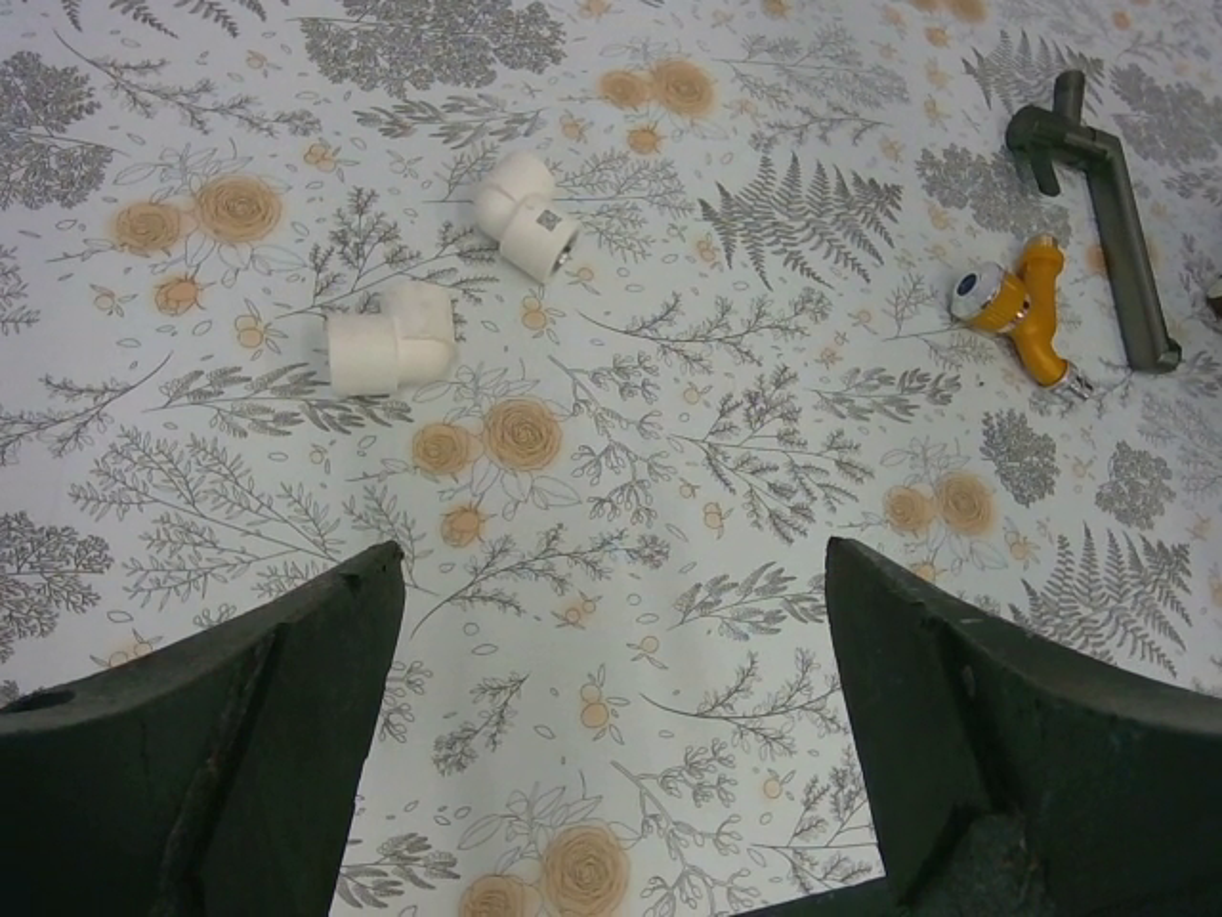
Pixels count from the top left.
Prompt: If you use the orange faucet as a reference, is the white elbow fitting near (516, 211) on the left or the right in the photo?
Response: left

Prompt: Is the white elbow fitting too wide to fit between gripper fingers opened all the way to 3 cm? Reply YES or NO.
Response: YES

